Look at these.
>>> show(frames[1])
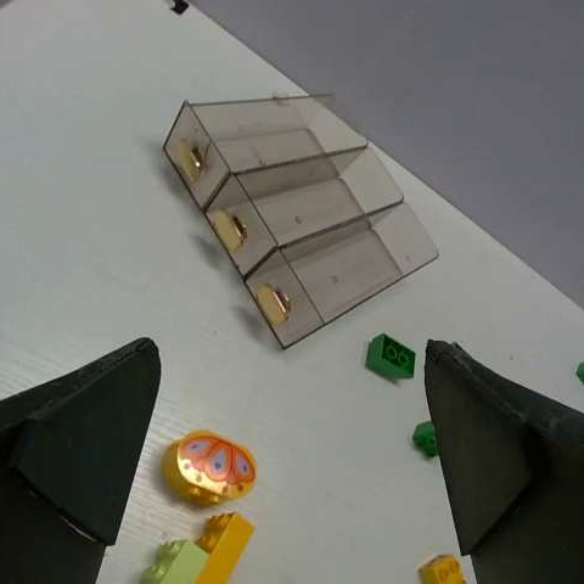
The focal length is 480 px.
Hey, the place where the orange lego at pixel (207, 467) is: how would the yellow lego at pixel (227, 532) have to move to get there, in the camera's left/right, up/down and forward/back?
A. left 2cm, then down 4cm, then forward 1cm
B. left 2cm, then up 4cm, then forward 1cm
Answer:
B
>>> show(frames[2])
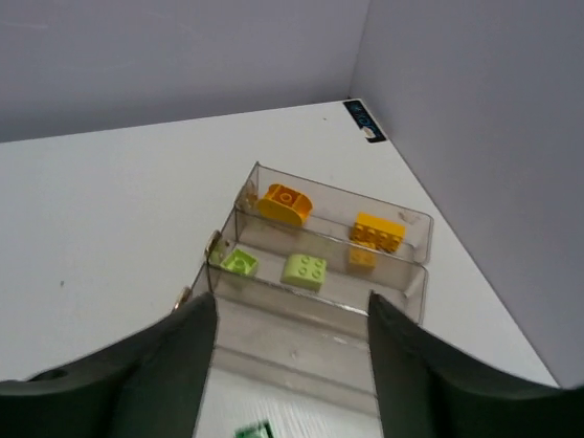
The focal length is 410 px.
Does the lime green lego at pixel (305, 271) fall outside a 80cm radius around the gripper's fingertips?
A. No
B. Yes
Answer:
A
